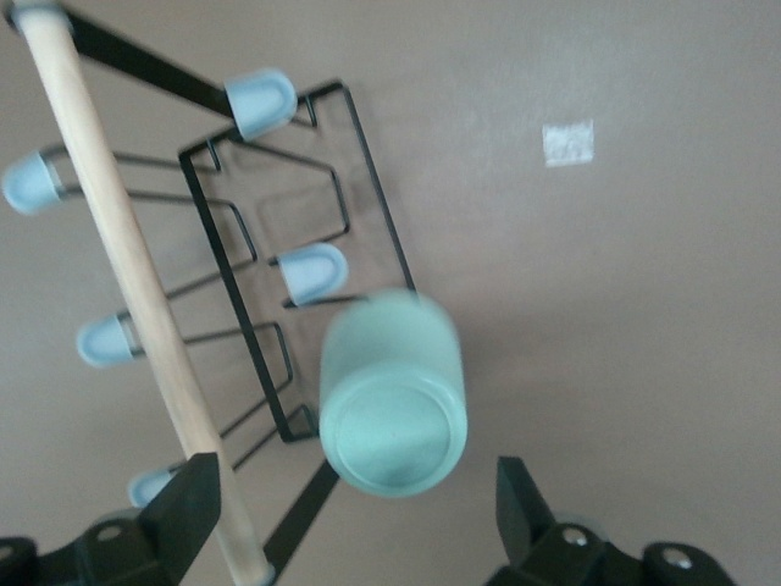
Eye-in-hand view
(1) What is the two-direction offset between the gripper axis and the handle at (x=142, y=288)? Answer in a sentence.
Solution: It needs 3.1 inches to the left and 2.4 inches up.
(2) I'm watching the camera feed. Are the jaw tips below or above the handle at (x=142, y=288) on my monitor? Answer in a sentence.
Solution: The jaw tips appear below the handle at (x=142, y=288) in the picture.
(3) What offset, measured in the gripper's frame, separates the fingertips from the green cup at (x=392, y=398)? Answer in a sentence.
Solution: Shift 0.4 inches to the right, 0.6 inches up and 1.1 inches forward.
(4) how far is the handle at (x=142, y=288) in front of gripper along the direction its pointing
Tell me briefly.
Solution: Roughly 0.5 inches.
